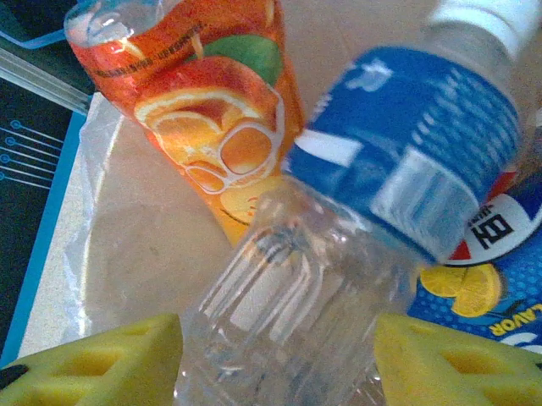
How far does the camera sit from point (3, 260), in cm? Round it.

68 cm from the camera.

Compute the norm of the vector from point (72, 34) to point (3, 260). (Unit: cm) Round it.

Looks like 78 cm.

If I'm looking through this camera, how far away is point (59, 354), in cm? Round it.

Point (59, 354) sits about 7 cm away.

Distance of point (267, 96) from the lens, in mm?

About 106 mm from the camera.

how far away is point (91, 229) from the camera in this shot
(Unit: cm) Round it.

It's 13 cm away.

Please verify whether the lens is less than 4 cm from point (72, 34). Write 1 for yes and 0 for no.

0

